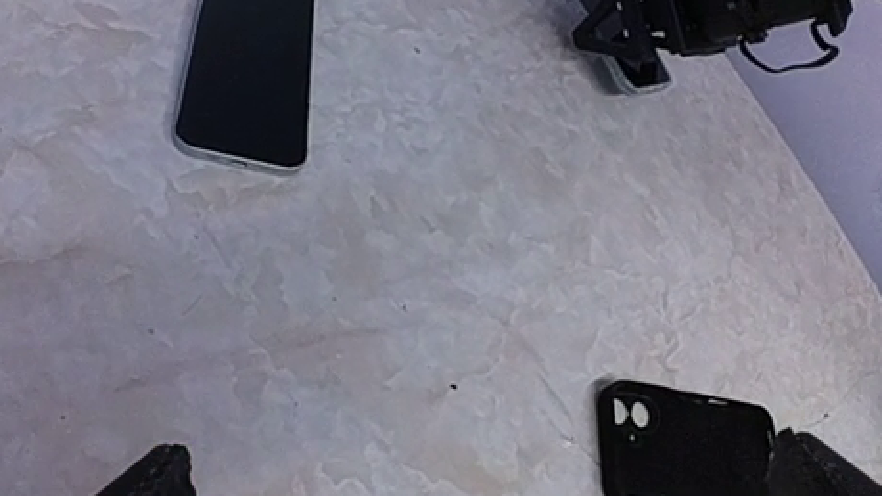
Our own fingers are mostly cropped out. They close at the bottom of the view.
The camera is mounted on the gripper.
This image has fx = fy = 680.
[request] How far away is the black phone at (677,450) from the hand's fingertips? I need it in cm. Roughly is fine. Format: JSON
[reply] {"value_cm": 32}
